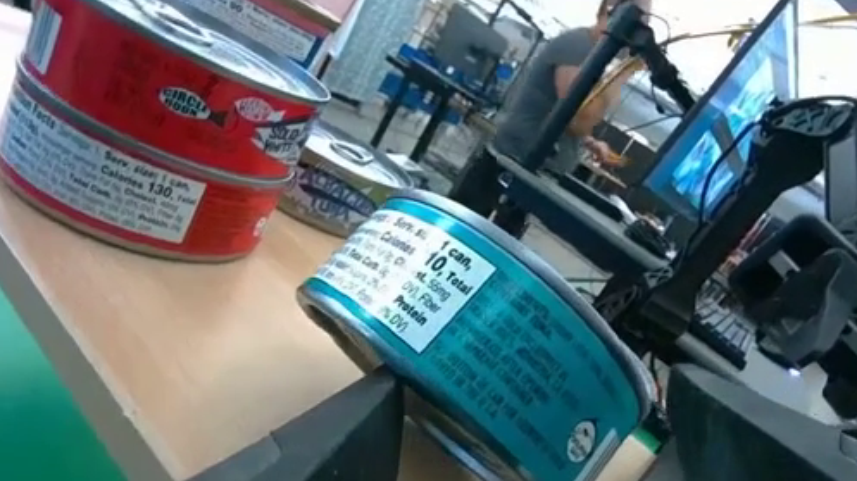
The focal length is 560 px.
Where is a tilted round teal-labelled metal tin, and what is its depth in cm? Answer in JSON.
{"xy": [481, 347], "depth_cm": 10.0}
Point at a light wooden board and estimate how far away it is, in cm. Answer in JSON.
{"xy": [71, 335], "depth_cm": 13.0}
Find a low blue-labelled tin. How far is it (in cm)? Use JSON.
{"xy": [345, 178], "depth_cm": 26.2}
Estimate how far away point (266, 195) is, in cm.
19.0
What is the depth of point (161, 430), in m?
0.121
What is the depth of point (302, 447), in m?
0.070
